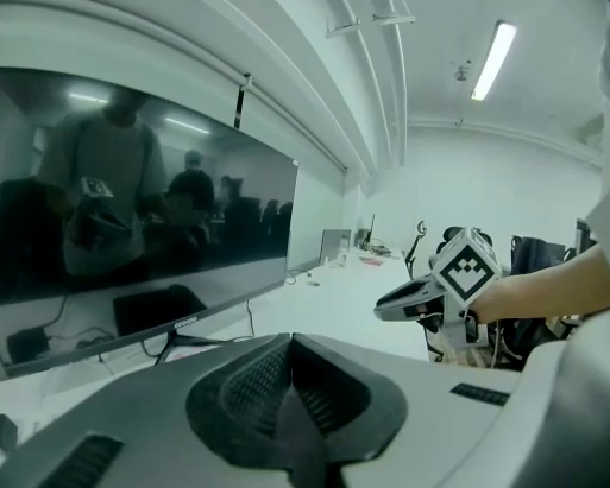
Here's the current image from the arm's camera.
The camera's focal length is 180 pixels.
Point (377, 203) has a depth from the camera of 286.8 cm.
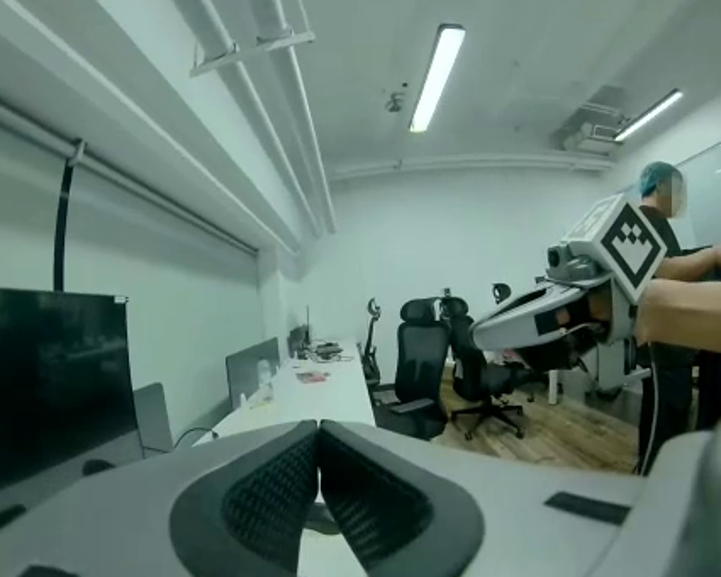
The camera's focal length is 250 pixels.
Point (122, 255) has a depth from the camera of 70.9 cm.
